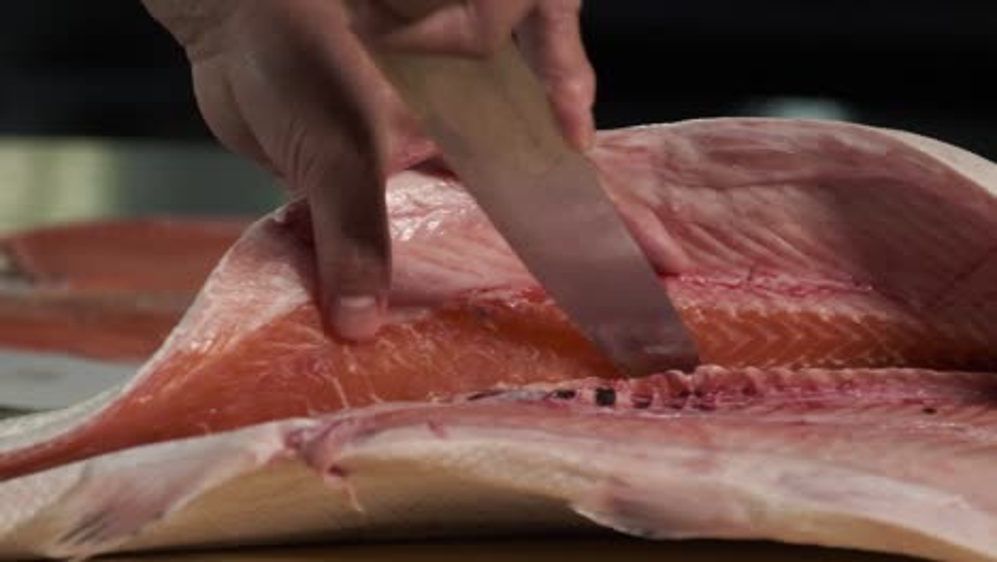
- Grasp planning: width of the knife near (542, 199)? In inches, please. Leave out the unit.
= 1.4
